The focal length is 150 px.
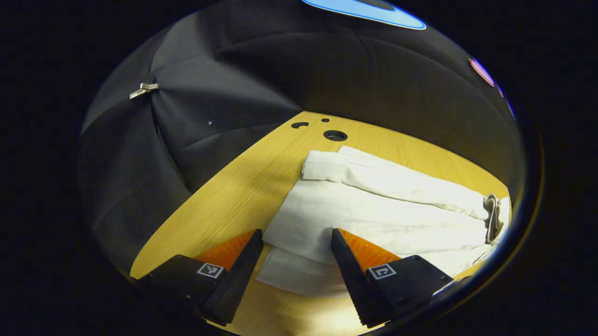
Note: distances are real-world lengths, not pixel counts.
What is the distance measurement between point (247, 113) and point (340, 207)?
407 millimetres

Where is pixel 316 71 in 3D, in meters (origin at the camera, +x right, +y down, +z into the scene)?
(0.040, -0.278, 0.285)

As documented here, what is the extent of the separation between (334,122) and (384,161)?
0.201 metres

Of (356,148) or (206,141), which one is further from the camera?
(206,141)

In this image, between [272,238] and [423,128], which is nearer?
[272,238]

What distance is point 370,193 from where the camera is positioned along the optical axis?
0.188 meters

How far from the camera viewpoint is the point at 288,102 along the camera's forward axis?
1.343 ft

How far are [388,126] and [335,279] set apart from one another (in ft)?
1.335

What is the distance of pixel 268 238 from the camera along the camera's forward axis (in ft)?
0.480

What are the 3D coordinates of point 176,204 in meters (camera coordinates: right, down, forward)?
(-0.476, 0.145, 0.422)

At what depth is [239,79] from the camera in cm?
33.1

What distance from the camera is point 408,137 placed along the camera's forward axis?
0.327 meters

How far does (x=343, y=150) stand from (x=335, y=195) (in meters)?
0.115

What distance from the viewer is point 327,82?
306 mm

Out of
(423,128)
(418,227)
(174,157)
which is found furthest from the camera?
(174,157)

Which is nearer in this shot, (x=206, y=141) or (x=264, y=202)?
(x=264, y=202)

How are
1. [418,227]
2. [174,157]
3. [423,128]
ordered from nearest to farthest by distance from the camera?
1. [418,227]
2. [423,128]
3. [174,157]

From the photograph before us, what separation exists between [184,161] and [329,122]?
0.488m

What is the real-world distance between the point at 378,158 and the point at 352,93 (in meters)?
0.206

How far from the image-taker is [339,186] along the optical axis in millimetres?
199

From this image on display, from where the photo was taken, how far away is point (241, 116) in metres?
0.413

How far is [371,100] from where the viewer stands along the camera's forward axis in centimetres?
30.0

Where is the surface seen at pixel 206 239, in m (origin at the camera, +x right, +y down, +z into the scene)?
(-0.117, 0.097, 0.143)
